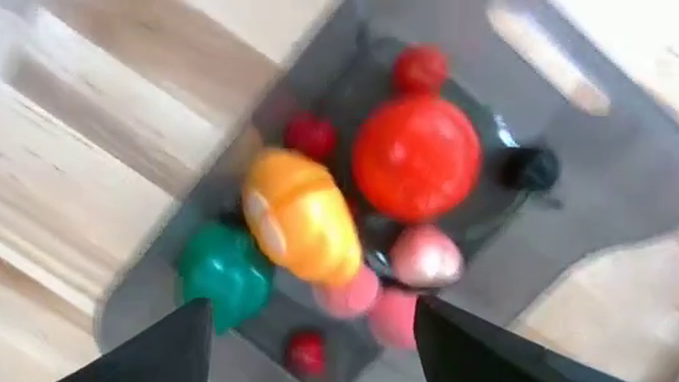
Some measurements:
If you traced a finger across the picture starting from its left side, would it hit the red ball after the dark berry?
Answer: no
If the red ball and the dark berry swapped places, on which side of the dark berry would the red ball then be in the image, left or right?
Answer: right
